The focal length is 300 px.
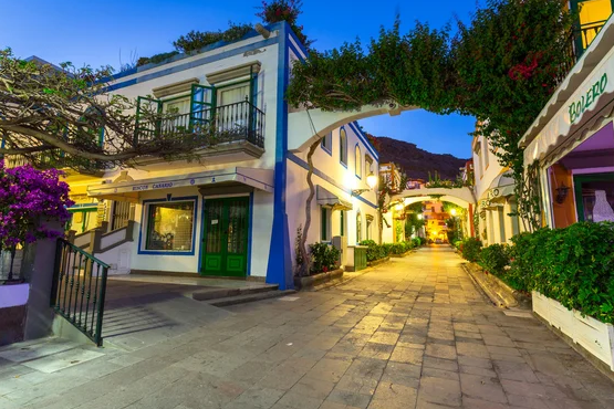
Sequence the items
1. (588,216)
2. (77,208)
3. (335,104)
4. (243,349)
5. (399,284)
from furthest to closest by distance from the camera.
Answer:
1. (77,208)
2. (399,284)
3. (335,104)
4. (588,216)
5. (243,349)

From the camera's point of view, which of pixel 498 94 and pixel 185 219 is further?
pixel 185 219

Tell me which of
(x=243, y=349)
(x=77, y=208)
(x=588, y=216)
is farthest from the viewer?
(x=77, y=208)

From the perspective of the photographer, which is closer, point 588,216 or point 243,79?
point 588,216

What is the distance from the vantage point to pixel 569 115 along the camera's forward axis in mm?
3874

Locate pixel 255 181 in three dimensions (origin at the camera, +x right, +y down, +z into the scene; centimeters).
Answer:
(-126, -56, 742)

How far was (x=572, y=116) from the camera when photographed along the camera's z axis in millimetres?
3779

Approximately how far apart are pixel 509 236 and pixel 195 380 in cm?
1091

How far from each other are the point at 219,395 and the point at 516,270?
5.74m

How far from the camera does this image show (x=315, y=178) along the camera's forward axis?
1019cm

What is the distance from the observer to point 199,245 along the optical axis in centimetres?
911

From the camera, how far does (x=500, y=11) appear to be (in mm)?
6384

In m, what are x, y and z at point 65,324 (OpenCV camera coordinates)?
(-3.19, 1.59, 4.10)

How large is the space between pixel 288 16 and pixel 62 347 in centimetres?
949

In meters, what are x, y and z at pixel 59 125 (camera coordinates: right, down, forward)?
(-4.08, -1.31, 5.07)

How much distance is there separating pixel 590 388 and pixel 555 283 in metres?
1.29

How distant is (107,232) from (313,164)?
7.22 metres

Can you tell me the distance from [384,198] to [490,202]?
10.9m

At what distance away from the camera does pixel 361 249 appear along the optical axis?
12791mm

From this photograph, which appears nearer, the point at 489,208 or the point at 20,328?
the point at 20,328

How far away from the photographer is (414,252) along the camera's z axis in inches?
1053

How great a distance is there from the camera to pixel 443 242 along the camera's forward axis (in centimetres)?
6030

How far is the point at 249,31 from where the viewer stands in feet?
30.1
